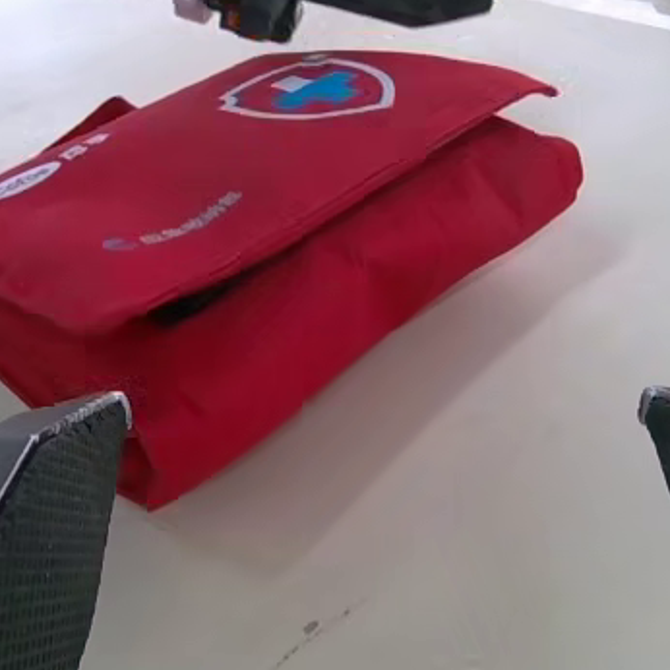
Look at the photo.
length of the pouch located at x=246, y=202 = 19.4 cm
